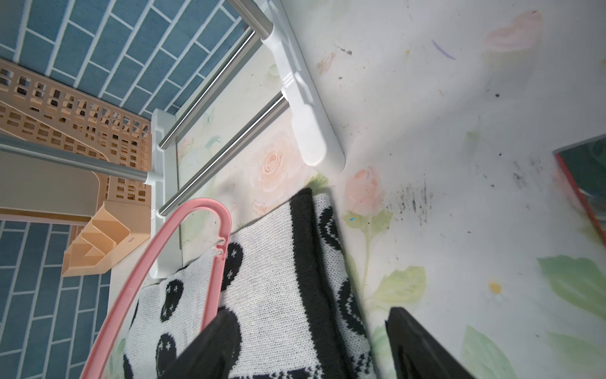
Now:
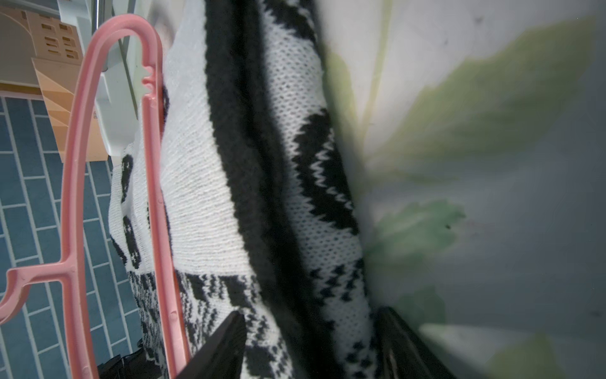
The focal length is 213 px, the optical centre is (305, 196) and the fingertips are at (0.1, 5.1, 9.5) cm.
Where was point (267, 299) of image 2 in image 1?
[328, 377]
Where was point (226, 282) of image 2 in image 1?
[294, 374]
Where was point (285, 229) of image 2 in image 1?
[336, 335]
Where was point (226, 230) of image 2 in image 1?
[301, 338]
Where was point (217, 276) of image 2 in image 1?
[287, 371]
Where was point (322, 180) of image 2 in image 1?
[350, 311]
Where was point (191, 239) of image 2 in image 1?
[267, 347]
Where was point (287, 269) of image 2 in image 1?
[342, 356]
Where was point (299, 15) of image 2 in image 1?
[335, 240]
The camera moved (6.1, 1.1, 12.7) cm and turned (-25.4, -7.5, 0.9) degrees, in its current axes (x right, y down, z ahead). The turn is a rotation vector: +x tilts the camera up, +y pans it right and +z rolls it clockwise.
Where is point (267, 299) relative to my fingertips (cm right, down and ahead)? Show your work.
Match in image 1: (328, 377)
Lens distortion: small
Corrected for the turn = (328, 377) rotated by (25.4, 7.5, -0.9) degrees = (351, 254)
Disparity in x = 351 - 267 = 84 px
Pixels from centre = 351 - 305 = 46 px
Depth = (focal length * move right - pixels from centre * move ahead) / disparity = (213 * 6.1 - 46 * 12.7) / 84 = (1299.3 - 584.2) / 84 = 715.1 / 84 = 8.5 cm
Right of the camera: about -1.5 cm
Down from the camera: about 3.9 cm
Offset = (right, down, depth) - fingertips = (-1.5, 3.9, 8.5) - (0.1, 5.1, 9.5) = (-1.6, -1.2, -1.0) cm
Between the fingers? maybe
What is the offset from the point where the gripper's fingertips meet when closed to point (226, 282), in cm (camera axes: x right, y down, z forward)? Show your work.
Match in image 1: (294, 374)
Lens distortion: small
Corrected for the turn = (294, 374) rotated by (25.4, 7.5, -0.9) degrees = (323, 251)
Disparity in x = 323 - 226 = 97 px
Pixels from centre = 323 - 305 = 18 px
Depth = (focal length * move right - pixels from centre * move ahead) / disparity = (213 * 6.1 - 18 * 12.7) / 97 = (1299.3 - 228.6) / 97 = 1070.7 / 97 = 11.0 cm
Right of the camera: about -4.1 cm
Down from the camera: about 4.2 cm
Offset = (right, down, depth) - fingertips = (-4.1, 4.2, 11.0) - (0.1, 5.1, 9.5) = (-4.2, -0.9, 1.5) cm
Between the fingers? no
